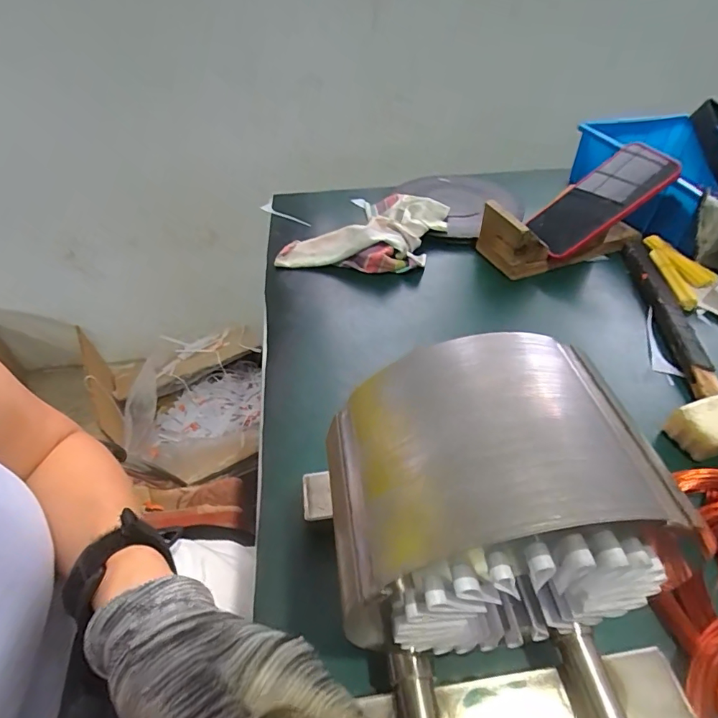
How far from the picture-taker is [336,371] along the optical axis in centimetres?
44.4

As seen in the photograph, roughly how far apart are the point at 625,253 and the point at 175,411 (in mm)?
929

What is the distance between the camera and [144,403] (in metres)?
0.93

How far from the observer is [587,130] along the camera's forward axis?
0.71 meters

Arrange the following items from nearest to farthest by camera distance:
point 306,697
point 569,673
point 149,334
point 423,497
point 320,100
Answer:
1. point 306,697
2. point 423,497
3. point 569,673
4. point 320,100
5. point 149,334

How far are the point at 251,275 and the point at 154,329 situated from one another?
37.0 centimetres

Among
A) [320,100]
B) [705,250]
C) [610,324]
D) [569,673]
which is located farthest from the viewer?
[320,100]

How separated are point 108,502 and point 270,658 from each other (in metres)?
0.16

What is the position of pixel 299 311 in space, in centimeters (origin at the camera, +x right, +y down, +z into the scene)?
(-7.1, -5.6, 52.5)

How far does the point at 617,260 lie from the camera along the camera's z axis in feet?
1.90

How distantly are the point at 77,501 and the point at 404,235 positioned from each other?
43.8cm

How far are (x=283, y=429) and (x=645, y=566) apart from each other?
0.977 ft

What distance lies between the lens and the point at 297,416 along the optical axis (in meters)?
0.41

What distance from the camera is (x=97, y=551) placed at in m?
0.23

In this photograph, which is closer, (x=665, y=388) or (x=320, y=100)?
(x=665, y=388)

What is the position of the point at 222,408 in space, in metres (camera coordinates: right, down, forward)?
(-0.316, 0.116, 1.033)

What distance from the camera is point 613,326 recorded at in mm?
488

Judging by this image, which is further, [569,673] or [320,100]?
[320,100]

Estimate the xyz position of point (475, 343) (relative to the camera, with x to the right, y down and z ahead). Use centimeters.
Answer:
(5.2, -0.7, 19.7)

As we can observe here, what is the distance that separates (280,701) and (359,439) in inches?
4.02

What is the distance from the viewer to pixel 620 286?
0.54 metres

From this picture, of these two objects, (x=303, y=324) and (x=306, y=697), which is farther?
(x=303, y=324)

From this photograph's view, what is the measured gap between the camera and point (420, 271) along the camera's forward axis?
55.2 cm
